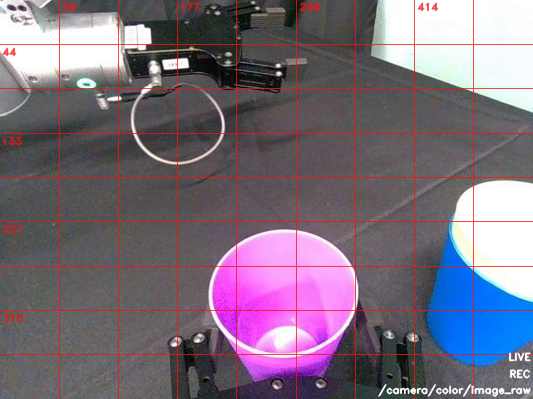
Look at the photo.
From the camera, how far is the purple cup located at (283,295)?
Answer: The camera is 18.6cm from the purple cup located at (283,295).
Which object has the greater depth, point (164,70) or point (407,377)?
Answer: My answer is point (164,70).
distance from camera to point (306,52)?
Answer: 60.3cm, roughly.
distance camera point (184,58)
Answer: The depth is 27.3cm.
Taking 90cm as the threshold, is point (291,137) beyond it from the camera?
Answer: no
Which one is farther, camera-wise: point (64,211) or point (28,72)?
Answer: Point (64,211).
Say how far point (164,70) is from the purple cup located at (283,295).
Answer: Straight line: 21.3cm.
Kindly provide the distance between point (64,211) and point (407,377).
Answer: It's about 31.4cm.
